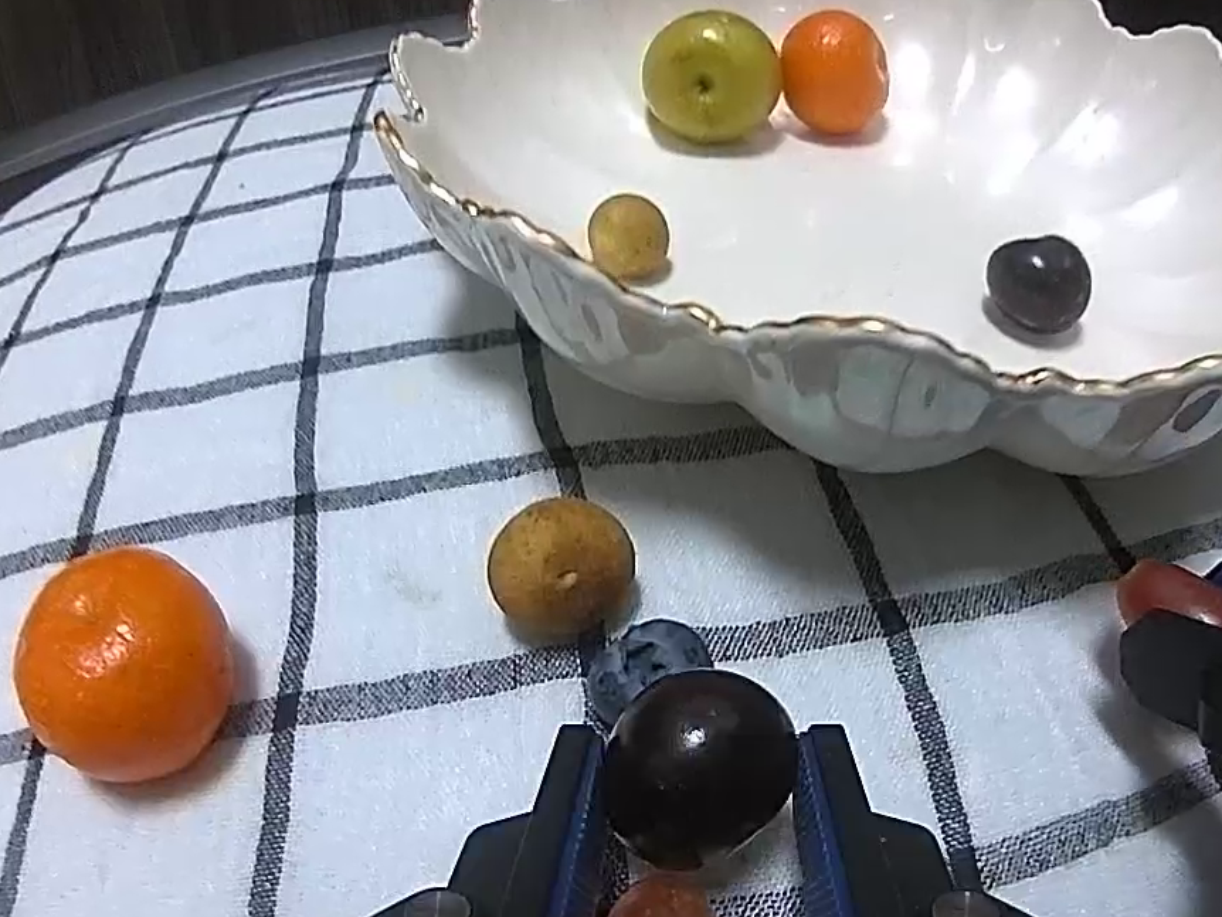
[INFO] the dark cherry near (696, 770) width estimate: 3 cm
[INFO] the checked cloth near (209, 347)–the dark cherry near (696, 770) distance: 20 cm
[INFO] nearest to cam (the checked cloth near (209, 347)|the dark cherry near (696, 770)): the dark cherry
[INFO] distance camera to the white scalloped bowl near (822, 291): 23 cm
